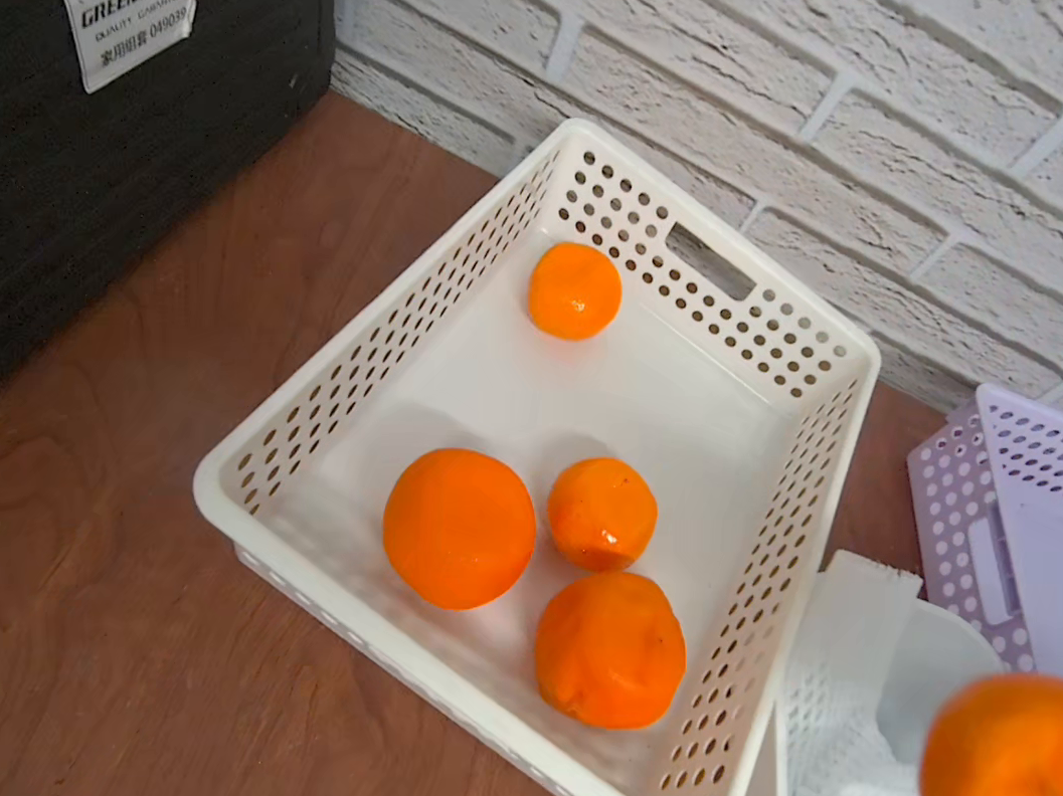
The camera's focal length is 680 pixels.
Facing the same way as the lens, would the white basket at <718, 390> be off to your right or left?
right

With the camera turning leftward, would whatever is at the centre of the current view leave the shot later or earlier than the white basket at <718, 390>?
later

